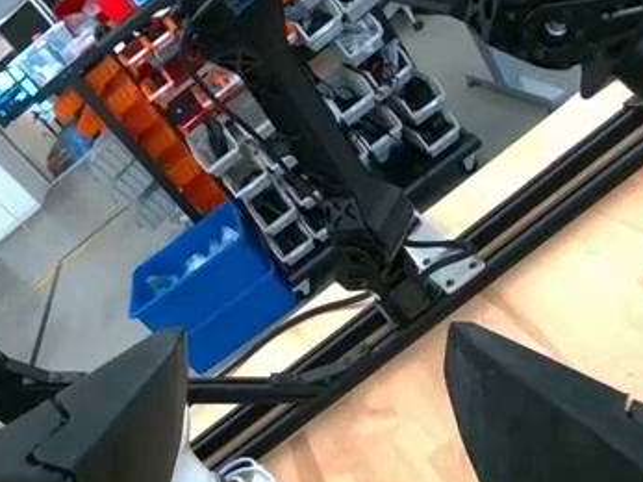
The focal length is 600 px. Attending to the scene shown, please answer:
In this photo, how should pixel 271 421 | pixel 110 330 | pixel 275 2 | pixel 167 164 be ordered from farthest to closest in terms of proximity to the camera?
pixel 110 330
pixel 167 164
pixel 271 421
pixel 275 2

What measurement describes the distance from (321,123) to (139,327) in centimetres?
280.2

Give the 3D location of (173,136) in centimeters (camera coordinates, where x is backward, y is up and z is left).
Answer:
(-246.4, 43.9, 62.4)

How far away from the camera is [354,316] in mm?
705

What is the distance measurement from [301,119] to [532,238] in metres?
0.288

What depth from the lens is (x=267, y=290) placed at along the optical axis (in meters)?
2.333

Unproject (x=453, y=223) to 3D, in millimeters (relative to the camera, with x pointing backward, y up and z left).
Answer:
(-745, 21, -156)

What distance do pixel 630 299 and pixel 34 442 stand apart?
56.1 centimetres

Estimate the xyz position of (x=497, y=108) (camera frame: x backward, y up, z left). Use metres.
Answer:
(-2.580, 0.551, -0.722)

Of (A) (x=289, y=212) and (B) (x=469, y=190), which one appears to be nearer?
(B) (x=469, y=190)

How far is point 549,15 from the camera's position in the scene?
33.8 cm

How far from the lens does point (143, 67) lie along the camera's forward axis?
2.201m

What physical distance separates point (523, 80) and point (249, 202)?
125.7 cm

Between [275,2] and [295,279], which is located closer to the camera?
[275,2]

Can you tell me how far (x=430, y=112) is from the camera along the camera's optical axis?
2272 mm

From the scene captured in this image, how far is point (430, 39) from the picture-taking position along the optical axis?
362.7 cm

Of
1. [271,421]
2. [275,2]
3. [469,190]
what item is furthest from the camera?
[469,190]

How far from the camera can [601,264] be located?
583 millimetres

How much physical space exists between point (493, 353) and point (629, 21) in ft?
0.968

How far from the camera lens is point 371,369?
0.645 m

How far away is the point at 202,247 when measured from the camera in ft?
8.376

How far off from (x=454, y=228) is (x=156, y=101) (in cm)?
177.8

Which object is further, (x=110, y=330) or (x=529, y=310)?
(x=110, y=330)
